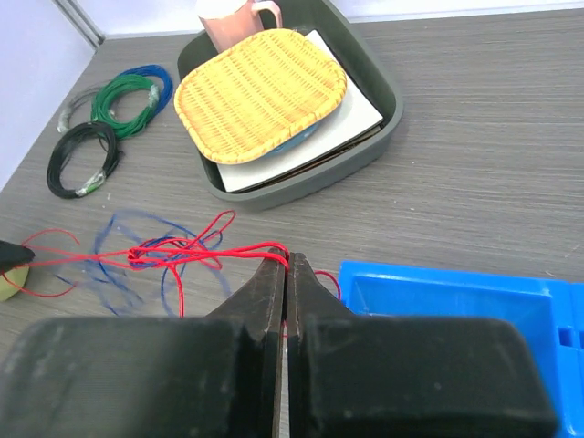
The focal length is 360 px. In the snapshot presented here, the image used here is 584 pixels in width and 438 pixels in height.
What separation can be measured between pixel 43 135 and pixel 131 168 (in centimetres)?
25.2

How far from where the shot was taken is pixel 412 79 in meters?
0.486

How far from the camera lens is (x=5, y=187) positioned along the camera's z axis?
61.8 cm

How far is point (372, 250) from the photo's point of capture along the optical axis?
0.392 metres

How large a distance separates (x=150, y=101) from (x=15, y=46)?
12.69 inches

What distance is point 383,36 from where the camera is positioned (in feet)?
1.770

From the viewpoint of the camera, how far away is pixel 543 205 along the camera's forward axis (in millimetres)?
365

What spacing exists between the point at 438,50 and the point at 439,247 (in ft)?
0.980

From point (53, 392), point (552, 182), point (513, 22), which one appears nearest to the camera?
point (53, 392)

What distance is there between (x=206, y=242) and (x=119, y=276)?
127 mm

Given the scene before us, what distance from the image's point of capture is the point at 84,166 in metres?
0.587

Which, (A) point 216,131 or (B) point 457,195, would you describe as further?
(A) point 216,131

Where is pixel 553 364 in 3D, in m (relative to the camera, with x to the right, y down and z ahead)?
(0.160, 0.090, 0.217)

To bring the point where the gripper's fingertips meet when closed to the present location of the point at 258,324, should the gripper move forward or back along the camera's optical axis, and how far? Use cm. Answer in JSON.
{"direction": "back", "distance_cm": 7.5}

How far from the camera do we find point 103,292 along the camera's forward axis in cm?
46.1

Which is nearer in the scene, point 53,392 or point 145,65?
point 53,392

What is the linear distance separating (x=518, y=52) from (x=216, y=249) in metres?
0.465

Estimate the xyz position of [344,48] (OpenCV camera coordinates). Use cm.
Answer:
(7.1, -23.6, 49.4)

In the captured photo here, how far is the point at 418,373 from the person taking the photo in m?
0.032

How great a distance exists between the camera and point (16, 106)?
68.0cm

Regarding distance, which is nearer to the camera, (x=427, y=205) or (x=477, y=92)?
(x=427, y=205)

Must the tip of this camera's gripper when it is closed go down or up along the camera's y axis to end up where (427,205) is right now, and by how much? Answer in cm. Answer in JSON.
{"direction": "up", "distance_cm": 3.2}

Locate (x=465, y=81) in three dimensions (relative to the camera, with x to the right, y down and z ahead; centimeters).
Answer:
(22.4, -17.8, 46.1)

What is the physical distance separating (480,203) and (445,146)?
0.278 feet

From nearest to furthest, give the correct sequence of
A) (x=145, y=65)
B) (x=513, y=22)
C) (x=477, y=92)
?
(x=477, y=92), (x=513, y=22), (x=145, y=65)

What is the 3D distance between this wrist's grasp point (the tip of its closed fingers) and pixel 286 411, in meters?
0.252

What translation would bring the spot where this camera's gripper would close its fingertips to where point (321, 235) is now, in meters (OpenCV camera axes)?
(0.036, 0.002, 0.267)
